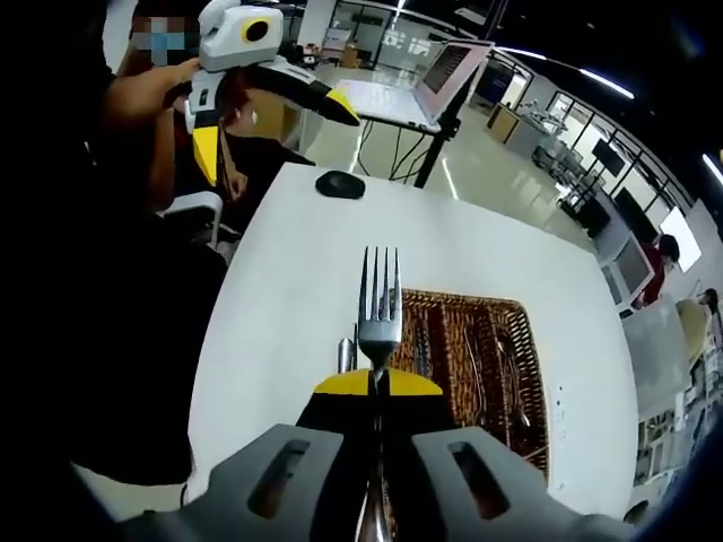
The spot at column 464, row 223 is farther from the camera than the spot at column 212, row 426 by 34 cm.
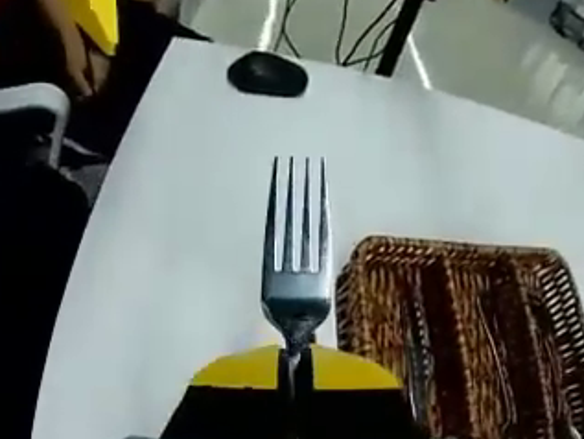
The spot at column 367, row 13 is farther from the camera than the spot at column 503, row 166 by 218 cm.
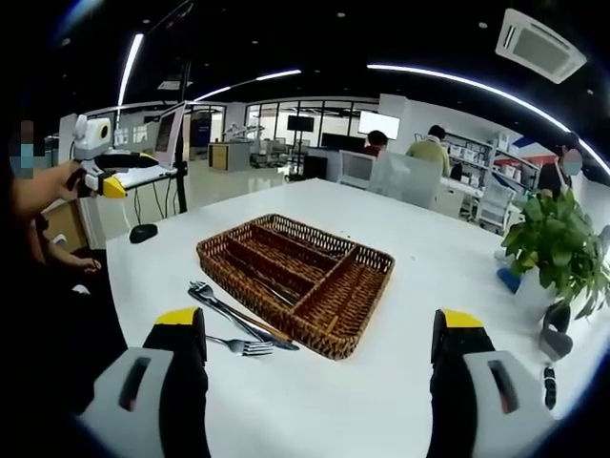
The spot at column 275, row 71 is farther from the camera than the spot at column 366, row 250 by 337 cm.
